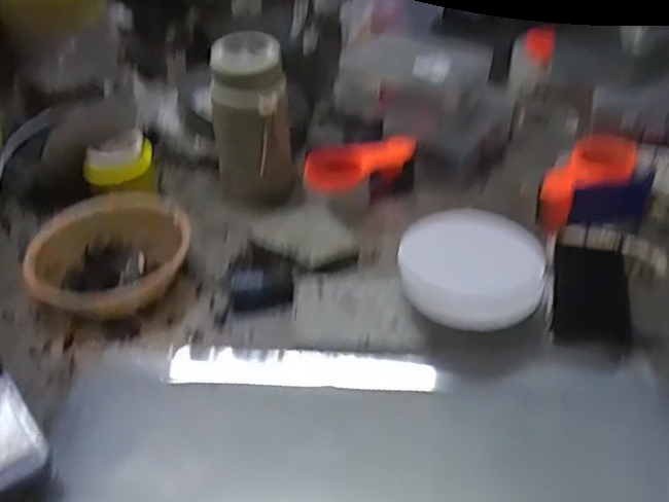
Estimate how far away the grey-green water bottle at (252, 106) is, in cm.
90.6
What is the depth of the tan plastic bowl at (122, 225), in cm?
82.0
